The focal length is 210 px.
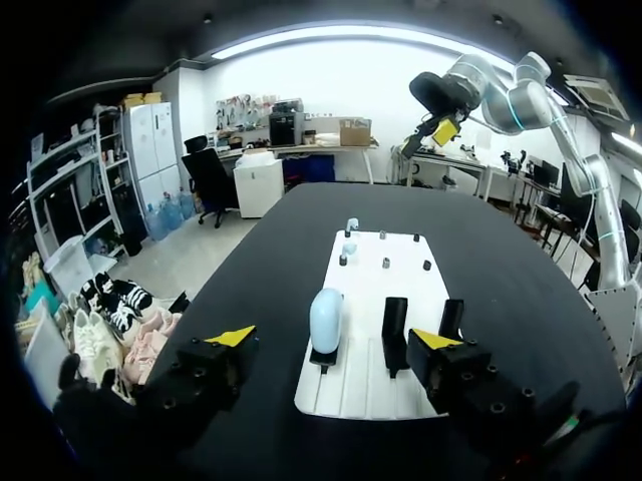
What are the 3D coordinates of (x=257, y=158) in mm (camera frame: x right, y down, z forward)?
(-821, -981, 1957)

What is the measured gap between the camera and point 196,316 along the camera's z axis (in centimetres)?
21.8

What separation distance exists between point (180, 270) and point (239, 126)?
2.450m

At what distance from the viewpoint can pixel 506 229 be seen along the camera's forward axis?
42.1 cm

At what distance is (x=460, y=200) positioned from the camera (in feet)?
1.905

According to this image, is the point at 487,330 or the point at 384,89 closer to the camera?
the point at 487,330

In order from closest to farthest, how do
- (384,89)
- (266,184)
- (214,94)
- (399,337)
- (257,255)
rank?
(399,337), (257,255), (266,184), (384,89), (214,94)

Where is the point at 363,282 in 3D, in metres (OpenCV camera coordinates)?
(0.035, 0.037, 0.264)

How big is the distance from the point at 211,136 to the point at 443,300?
3.875 meters

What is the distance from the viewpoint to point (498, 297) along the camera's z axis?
23.6 centimetres

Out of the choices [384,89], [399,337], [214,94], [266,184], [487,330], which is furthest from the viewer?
[214,94]

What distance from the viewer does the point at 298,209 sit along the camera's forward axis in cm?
49.4

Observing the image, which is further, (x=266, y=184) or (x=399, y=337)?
(x=266, y=184)

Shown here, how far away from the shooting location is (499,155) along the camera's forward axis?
2.289 meters

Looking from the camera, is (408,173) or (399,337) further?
(408,173)

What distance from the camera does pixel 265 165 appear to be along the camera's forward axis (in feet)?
6.269

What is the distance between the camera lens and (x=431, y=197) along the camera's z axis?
1.909 ft

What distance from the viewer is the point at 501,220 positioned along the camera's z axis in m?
0.470

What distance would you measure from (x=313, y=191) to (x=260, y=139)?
2.876m

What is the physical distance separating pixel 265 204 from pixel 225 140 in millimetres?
1750

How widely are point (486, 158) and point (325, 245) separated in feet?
9.330

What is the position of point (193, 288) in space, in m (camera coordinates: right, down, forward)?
(-1.088, 0.273, 1.336)

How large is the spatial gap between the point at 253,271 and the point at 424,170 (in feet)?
10.228
